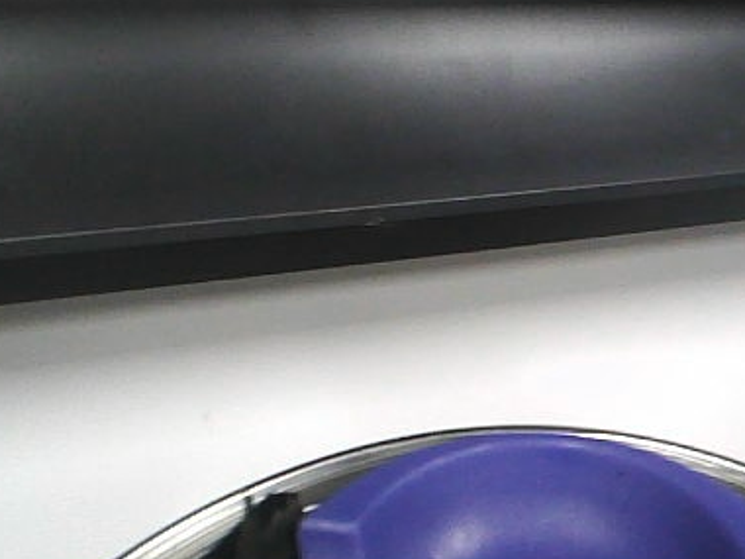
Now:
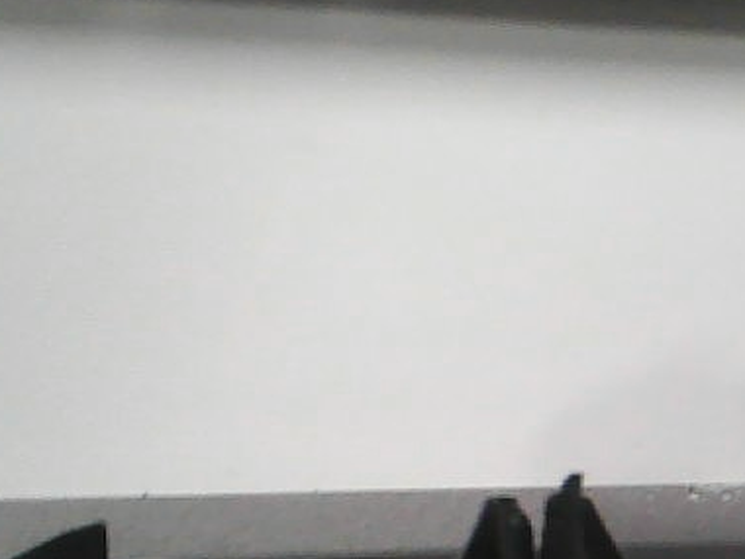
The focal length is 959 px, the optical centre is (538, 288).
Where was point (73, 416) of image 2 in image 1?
out of view
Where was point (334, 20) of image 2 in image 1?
out of view
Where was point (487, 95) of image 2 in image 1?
[129, 419]
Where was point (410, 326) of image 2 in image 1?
out of view
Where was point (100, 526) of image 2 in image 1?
out of view
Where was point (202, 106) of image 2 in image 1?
out of view
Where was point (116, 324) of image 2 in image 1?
out of view
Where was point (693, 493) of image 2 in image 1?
out of view
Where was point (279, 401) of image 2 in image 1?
out of view
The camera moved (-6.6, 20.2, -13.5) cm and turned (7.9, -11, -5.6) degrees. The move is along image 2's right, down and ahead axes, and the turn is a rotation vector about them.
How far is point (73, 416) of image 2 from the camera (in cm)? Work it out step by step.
Match in image 1: out of view, so can't triangulate
Depth ≈ 52.9 cm
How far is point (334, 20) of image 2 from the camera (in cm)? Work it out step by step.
Match in image 1: out of view, so can't triangulate
Depth ≈ 51.5 cm
